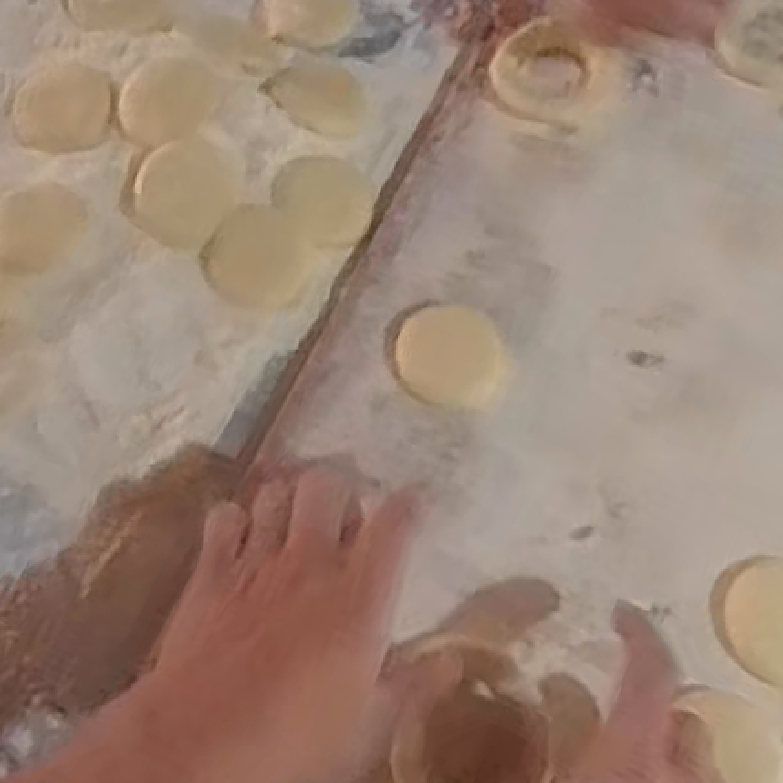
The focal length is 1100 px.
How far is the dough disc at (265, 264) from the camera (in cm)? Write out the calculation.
Edges: (200, 257), (317, 257)
Actual size ≈ 5.9 cm
Apparent size = 317 − 200 = 117 px
Distance = focal length × actual size ÷ apparent size = 1100 × 5.9 ÷ 117 = 55.5 cm
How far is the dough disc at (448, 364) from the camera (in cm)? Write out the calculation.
Edges: (389, 358), (508, 358)
Actual size ≈ 5.7 cm
Apparent size = 508 − 389 = 119 px
Distance = focal length × actual size ÷ apparent size = 1100 × 5.7 ÷ 119 = 52.7 cm
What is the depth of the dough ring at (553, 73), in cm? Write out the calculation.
Edges: (498, 43), (606, 105)
Actual size ≈ 6.9 cm
Apparent size = √((606 − 498)² + (105 − 43)²) = 125 px
Distance = focal length × actual size ÷ apparent size = 1100 × 6.9 ÷ 125 = 60.7 cm
